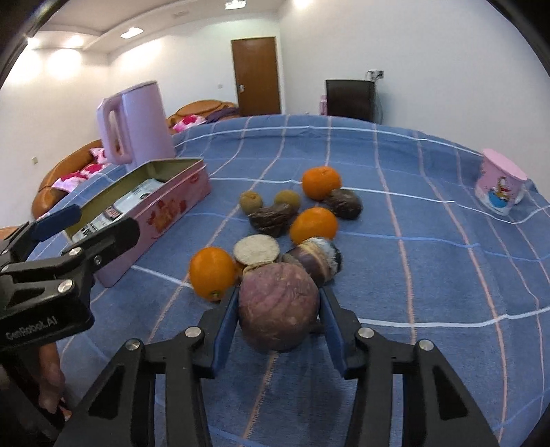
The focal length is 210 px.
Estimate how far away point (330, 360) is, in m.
0.107
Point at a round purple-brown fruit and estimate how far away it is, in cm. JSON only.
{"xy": [279, 295], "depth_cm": 9.6}
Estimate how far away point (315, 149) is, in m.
0.358
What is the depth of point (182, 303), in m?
0.144
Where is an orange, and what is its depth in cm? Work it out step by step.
Location: (319, 222)
Opposite edges: (289, 228), (337, 220)
Span in the image = sqrt((337 - 289)^2 + (228 - 220)^2) = 49 px
True span ≈ 4.1 cm
Distance = focal length * true span / span in the image = 210 * 4.1 / 49 = 17.6 cm
